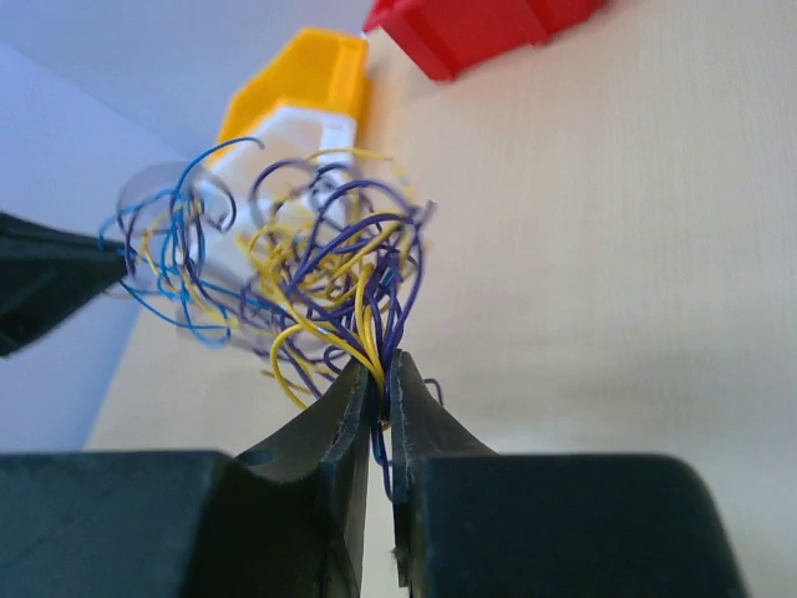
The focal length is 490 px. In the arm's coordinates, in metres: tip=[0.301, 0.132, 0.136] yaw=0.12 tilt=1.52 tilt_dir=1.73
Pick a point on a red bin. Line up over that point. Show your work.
Red bin: pixel (446, 36)
Going straight down, the gripper lands at: (561, 459)
Offset right in the picture ≈ 0.000 m
Offset up in the picture ≈ 0.310 m
Picture right, in the arm's axes = (cos(yaw), sin(yaw)) = (cos(0.12), sin(0.12)) = (0.993, 0.120)
Picture up, in the arm's axes = (-sin(yaw), cos(yaw)) = (-0.120, 0.993)
Move = offset right × picture right + offset up × picture up = 0.000 × (0.993, 0.120) + 0.310 × (-0.120, 0.993) = (-0.037, 0.308) m
New position = tip + move = (0.301, 0.132) + (-0.037, 0.308) = (0.264, 0.440) m
Distance to move = √((-0.037)² + 0.308²) = 0.310 m
Lined up to begin with (within 0.02 m)? 0.310 ≥ 0.02, so no
